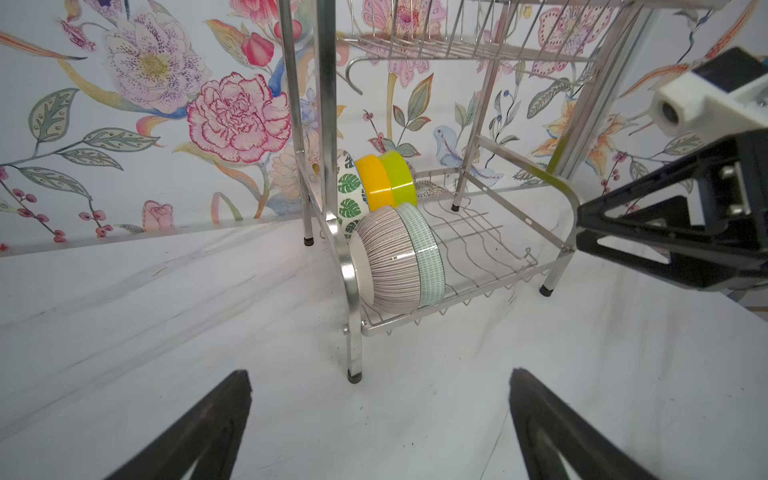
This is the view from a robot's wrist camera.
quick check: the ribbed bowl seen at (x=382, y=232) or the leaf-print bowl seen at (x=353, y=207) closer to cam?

ribbed bowl

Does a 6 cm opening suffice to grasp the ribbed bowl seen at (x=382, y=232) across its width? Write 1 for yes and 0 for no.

1

